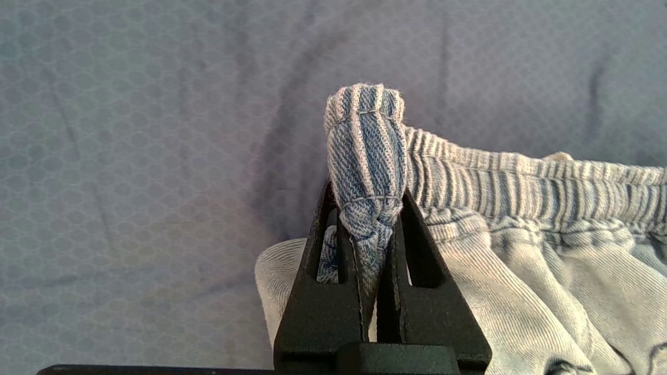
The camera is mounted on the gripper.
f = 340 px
Has pixel [646, 30] got more than 60 centimetres of space between it and the camera? no
What distance separates pixel [646, 30] from pixel [234, 176]? 30.2 centimetres
Find the depth of pixel [234, 176]. 18.1 centimetres
Judging from the image, how far is pixel [257, 244] from pixel [142, 249]? 5.7 centimetres
How far does pixel [90, 38] lie from the point of view of this shot? 15.9 centimetres
What depth does the camera see pixel [171, 133] at? 17.2 centimetres
Find the distance between pixel [145, 208] and pixel [171, 133]. 4.0 centimetres
Where along the depth axis is pixel [142, 249], counting from the camera? 17.1 centimetres
